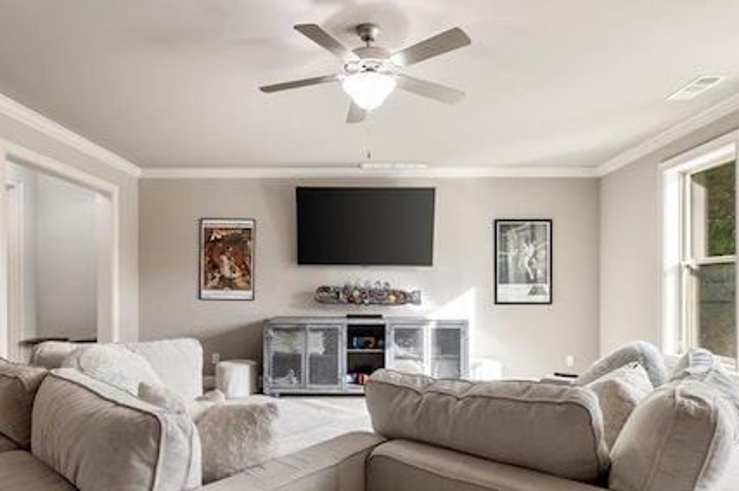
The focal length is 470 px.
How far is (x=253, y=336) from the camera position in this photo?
5.05 meters

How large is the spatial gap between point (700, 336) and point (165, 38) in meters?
4.32

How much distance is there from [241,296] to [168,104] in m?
2.32

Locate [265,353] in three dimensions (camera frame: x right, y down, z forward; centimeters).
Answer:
(-106, 112, 469)

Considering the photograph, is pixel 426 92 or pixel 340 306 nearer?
pixel 426 92

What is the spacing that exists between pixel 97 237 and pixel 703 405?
17.0ft

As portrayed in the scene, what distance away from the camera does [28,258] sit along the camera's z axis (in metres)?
5.26

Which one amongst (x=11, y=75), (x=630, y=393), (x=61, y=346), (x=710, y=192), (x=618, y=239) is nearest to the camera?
(x=630, y=393)

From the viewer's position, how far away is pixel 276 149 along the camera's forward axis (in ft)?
14.7

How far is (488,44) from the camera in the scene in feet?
8.59

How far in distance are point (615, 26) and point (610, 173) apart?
288 centimetres

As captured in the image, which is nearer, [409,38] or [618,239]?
[409,38]

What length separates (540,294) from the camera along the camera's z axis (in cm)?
510

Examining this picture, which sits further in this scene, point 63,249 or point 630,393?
point 63,249

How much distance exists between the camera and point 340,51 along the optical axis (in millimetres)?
2160

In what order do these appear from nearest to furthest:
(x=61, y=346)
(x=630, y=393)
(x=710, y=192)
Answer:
(x=630, y=393)
(x=61, y=346)
(x=710, y=192)

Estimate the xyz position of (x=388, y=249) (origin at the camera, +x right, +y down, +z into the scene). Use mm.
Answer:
(199, 67, 5066)

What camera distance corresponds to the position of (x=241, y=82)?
3018mm

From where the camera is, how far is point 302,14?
2310 mm

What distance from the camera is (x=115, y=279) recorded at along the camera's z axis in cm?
466

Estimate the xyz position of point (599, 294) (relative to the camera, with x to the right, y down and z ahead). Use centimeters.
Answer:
(248, 55, 509)

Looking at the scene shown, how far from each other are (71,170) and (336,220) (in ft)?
8.02

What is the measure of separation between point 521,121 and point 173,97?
2.55 metres
